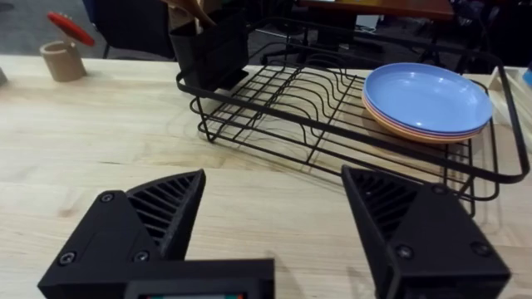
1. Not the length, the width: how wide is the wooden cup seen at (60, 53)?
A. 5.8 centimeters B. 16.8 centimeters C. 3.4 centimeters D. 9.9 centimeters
A
